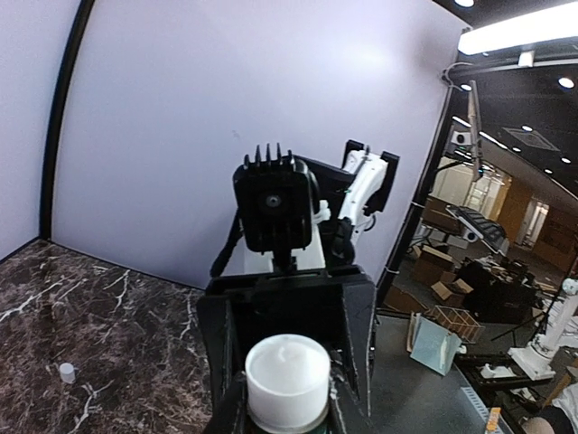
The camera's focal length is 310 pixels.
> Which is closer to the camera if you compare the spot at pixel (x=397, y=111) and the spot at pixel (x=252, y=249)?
The spot at pixel (x=252, y=249) is the nearer one.
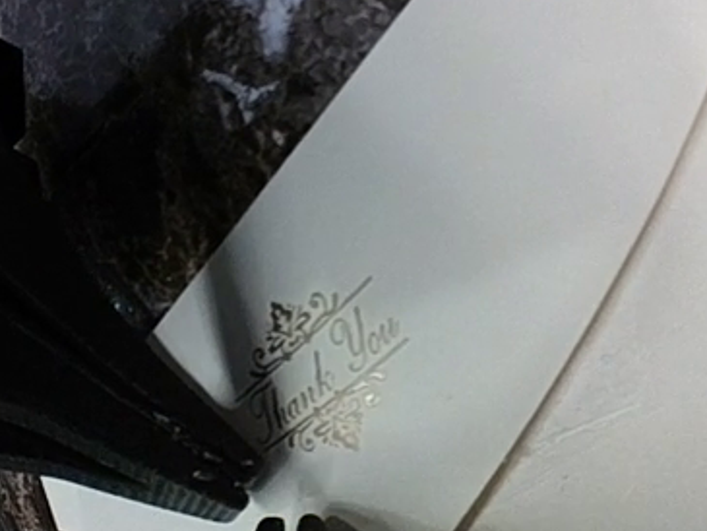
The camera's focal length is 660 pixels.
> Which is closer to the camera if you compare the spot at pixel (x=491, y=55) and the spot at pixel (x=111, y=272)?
The spot at pixel (x=491, y=55) is the nearer one.
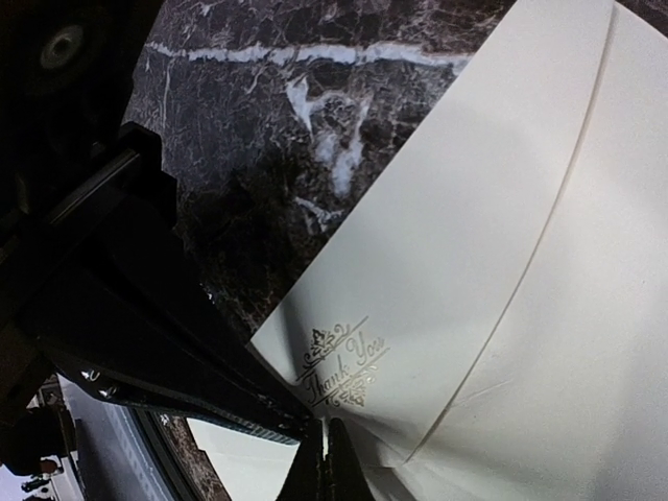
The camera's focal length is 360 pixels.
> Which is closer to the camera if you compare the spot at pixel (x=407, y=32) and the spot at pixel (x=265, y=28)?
The spot at pixel (x=407, y=32) is the nearer one.
